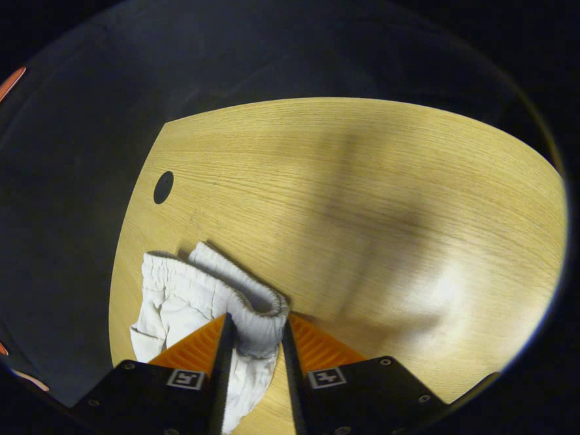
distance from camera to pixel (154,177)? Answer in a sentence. The picture puts pixel (154,177) at a depth of 31.6 cm.
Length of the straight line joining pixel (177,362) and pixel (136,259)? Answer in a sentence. distance from pixel (177,362) to pixel (136,259) is roughly 29.2 cm
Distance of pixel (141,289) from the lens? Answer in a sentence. Pixel (141,289) has a depth from the camera of 24.6 cm.
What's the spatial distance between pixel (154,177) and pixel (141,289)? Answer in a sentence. The actual distance between pixel (154,177) and pixel (141,289) is close to 22.6 cm.
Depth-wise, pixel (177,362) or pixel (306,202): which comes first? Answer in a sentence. Checking pixel (177,362) against pixel (306,202), the one with less depth is pixel (177,362).
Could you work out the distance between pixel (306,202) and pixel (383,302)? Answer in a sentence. The distance from pixel (306,202) to pixel (383,302) is 10.6 cm.
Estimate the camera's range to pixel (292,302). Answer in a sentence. By my estimate, pixel (292,302) is 14.9 cm from the camera.
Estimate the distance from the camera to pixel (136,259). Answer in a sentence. The distance between the camera and pixel (136,259) comes out to 27.3 cm.
